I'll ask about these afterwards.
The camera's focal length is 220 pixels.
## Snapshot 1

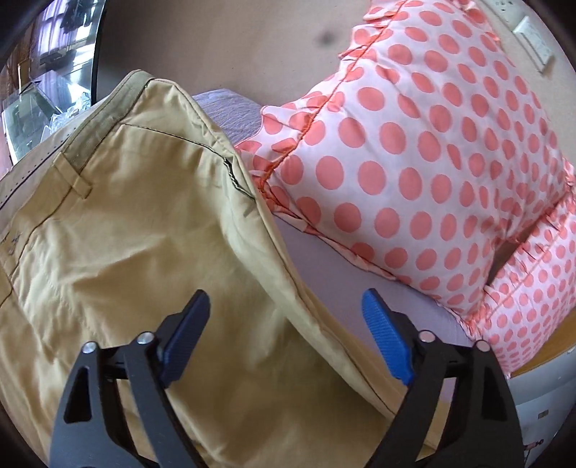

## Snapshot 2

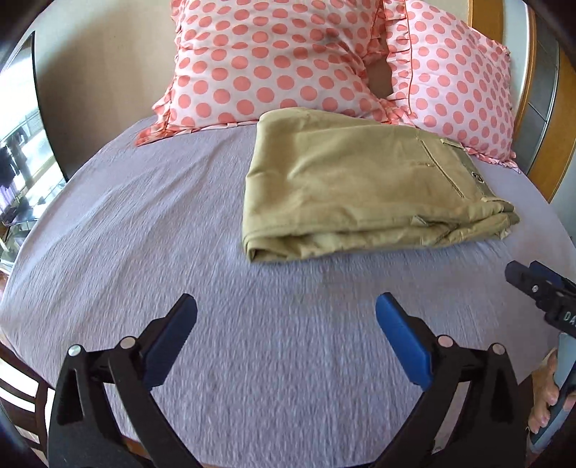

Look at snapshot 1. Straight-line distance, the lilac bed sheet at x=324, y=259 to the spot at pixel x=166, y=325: 15.6 cm.
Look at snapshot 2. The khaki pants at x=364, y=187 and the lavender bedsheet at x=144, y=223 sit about 20.1 cm from each other.
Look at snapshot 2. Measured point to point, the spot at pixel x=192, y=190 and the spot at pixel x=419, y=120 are 42.8 cm apart.
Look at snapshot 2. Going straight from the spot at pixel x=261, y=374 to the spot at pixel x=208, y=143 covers 29.2 cm.
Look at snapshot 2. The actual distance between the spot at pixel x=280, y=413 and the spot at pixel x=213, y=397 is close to 3.8 cm.
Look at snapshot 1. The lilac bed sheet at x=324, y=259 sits 20.6 cm from the camera.
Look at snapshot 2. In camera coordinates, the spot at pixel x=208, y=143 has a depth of 28.3 cm.
